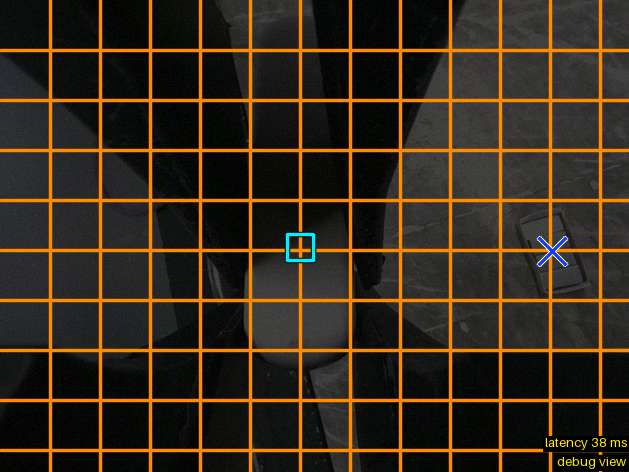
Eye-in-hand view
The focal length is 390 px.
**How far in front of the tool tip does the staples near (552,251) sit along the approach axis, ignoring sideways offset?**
3.5 inches

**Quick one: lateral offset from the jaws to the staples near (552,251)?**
Right 6.8 inches

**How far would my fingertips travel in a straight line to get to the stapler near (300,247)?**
2.2 inches

